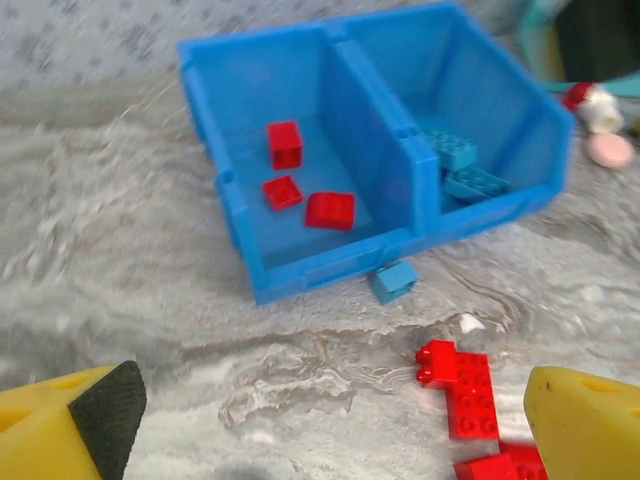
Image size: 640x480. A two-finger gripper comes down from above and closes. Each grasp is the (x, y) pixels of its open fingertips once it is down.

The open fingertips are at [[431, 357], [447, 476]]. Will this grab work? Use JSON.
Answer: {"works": false, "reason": "finger_hits_object"}

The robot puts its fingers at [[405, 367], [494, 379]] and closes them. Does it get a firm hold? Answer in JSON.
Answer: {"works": true}

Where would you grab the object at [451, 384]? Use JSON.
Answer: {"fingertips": [[405, 391], [499, 394]]}

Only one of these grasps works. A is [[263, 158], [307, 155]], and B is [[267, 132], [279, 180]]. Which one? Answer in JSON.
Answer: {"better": "A", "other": "blocked"}

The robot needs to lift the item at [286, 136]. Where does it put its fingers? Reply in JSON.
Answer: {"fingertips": [[260, 157], [307, 150]]}

